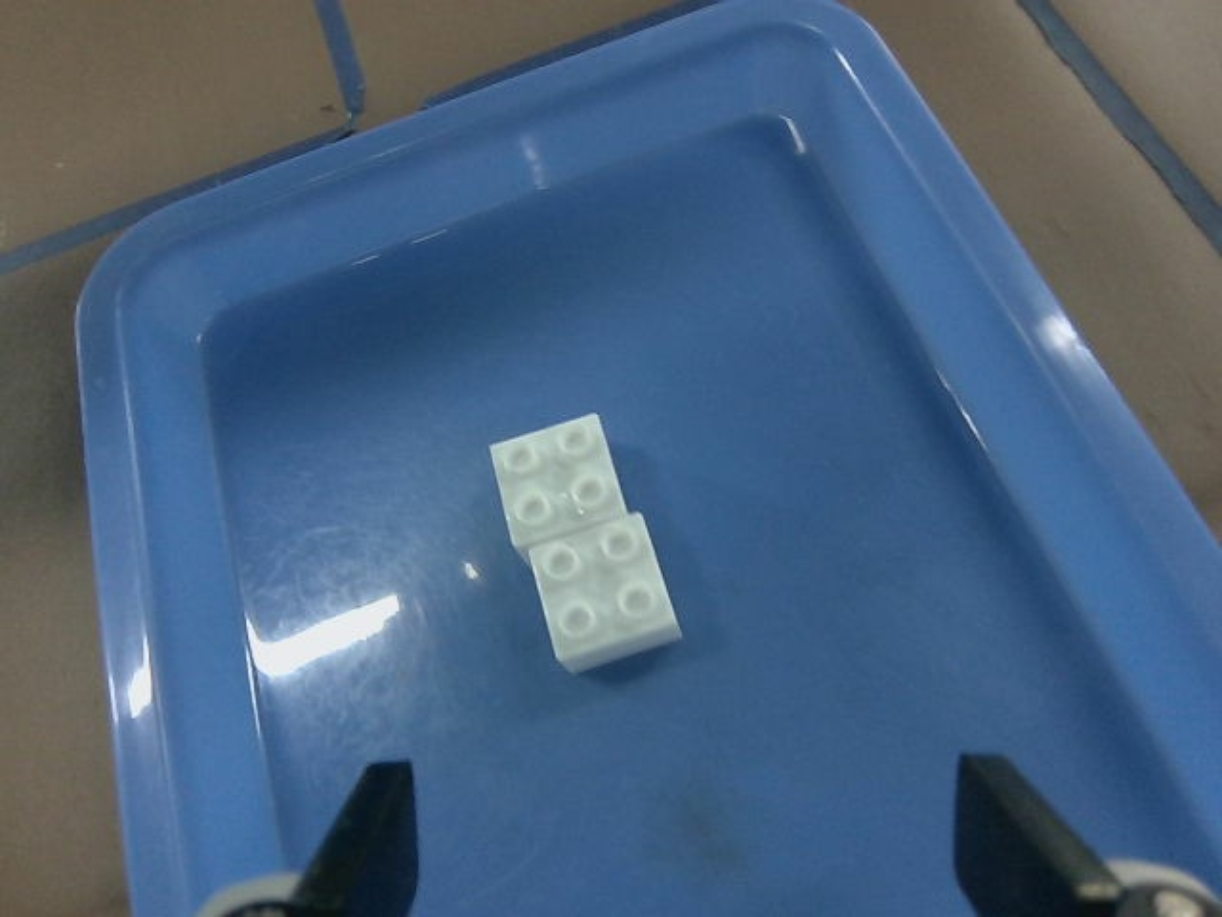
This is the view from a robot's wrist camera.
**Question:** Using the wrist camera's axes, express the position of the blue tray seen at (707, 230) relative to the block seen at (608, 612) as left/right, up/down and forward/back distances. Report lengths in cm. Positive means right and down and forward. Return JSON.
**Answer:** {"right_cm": 3.2, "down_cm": -11.3, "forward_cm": 6.9}

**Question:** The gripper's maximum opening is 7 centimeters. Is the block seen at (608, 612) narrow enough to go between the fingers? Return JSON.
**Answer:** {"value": true}

